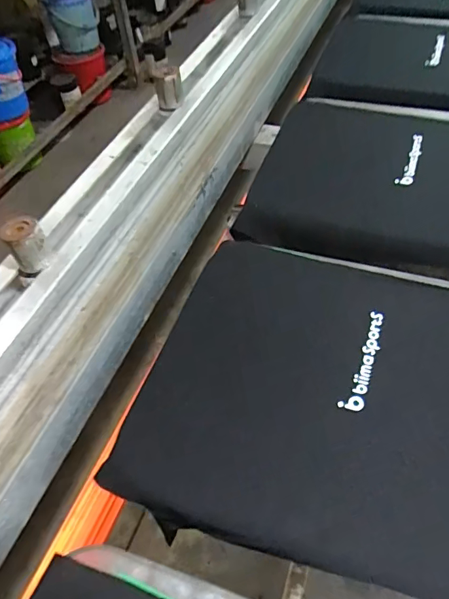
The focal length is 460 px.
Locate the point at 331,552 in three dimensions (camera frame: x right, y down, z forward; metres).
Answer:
(0.052, 0.124, 0.214)

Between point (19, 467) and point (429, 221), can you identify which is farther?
point (429, 221)

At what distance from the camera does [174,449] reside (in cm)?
25.0

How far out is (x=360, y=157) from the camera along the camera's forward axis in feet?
1.276

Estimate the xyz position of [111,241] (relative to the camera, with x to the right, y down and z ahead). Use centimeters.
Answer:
(-8.7, -4.4, 35.7)

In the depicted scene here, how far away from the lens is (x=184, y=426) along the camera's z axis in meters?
0.257

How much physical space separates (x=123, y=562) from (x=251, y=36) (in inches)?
21.70

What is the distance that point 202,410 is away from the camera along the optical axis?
0.262 m

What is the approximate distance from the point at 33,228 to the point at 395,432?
0.826ft

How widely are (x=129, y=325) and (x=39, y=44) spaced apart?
71.88 inches

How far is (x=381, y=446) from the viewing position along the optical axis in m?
0.243

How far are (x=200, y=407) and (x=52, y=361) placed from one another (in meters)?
0.107

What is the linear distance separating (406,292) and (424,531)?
0.154 meters

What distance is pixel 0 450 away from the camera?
260 millimetres

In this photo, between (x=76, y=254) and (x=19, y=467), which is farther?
(x=76, y=254)

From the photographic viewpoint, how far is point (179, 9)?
2310 millimetres

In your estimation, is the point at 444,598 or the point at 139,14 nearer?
the point at 444,598

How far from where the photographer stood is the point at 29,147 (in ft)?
5.291

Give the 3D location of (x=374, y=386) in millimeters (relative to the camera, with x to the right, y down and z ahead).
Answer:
(90, 52, 267)

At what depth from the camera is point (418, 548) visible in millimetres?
209

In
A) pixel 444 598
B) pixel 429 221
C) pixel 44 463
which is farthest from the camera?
pixel 429 221

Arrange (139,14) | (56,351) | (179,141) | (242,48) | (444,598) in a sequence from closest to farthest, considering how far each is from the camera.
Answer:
(444,598) → (56,351) → (179,141) → (242,48) → (139,14)
